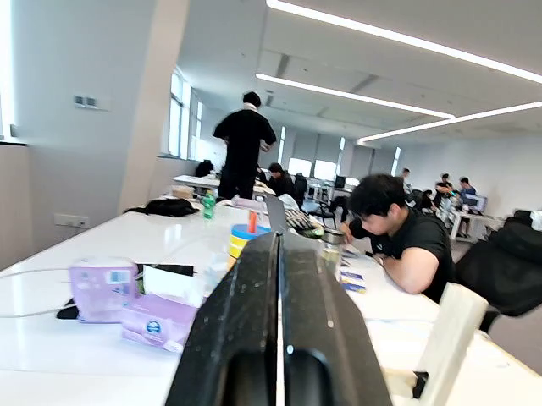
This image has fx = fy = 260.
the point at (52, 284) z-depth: 22.8 inches
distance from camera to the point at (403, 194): 39.6 inches
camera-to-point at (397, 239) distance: 40.2 inches
